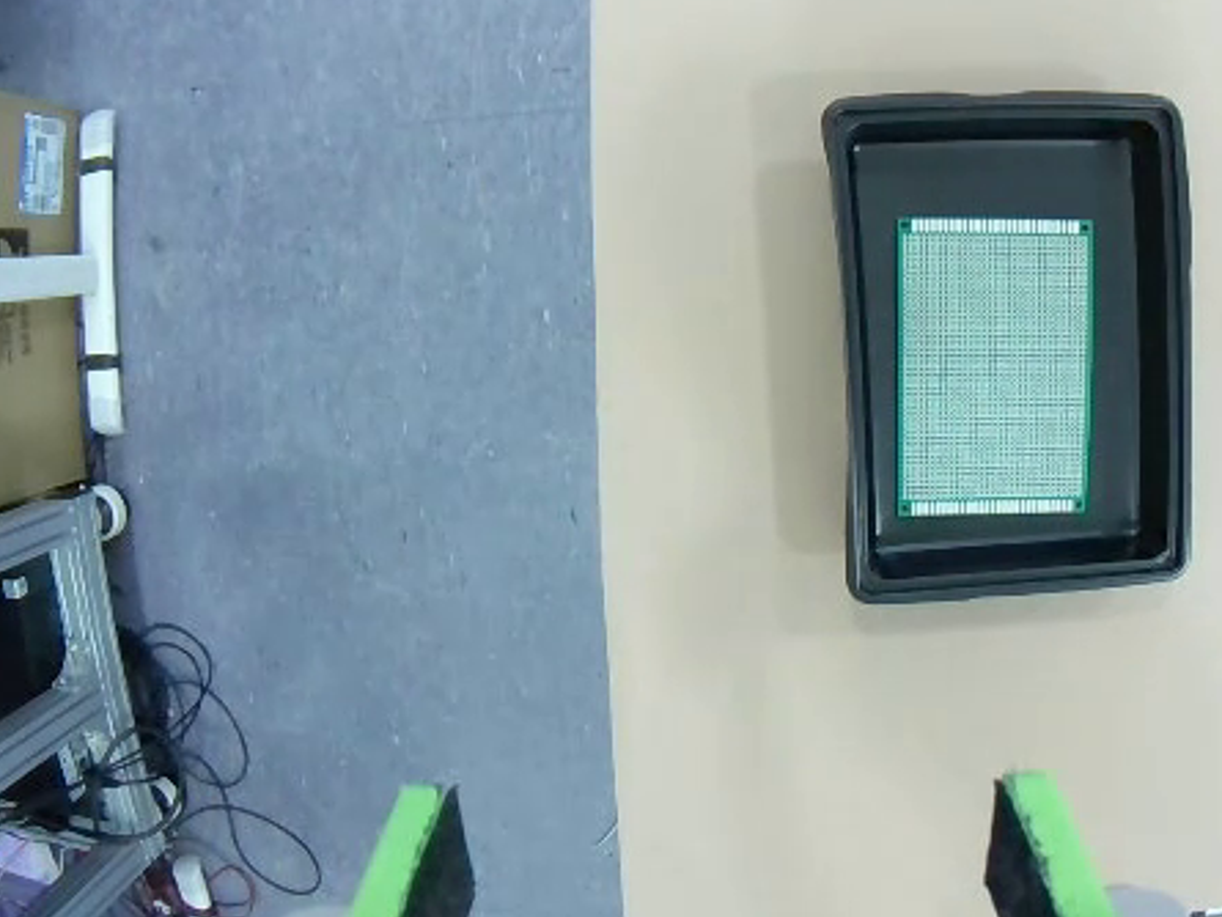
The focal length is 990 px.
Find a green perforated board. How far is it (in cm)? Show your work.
Pixel: (992, 289)
Edge pixels: (996, 221), (996, 514)
Size in pixels = 514 - 221 = 293 px
True size ≈ 11.9 cm
Depth = focal length · true size / size in pixels = 990 · 11.9 / 293 = 40.2 cm
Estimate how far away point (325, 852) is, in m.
1.479
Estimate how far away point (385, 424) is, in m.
1.308
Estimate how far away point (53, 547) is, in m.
1.196
